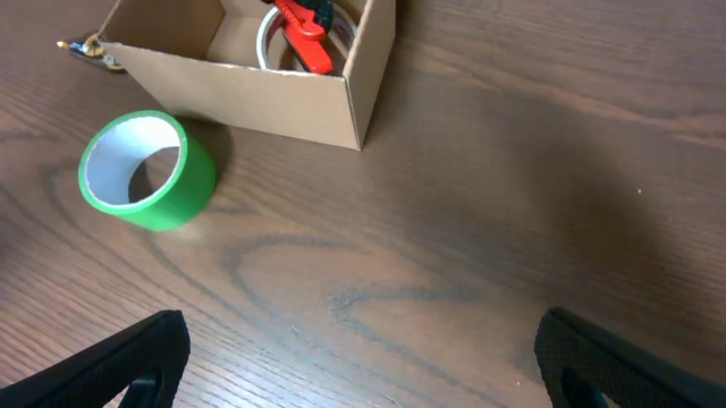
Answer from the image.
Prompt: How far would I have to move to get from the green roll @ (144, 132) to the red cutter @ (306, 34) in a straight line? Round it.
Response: I'd say 16 cm.

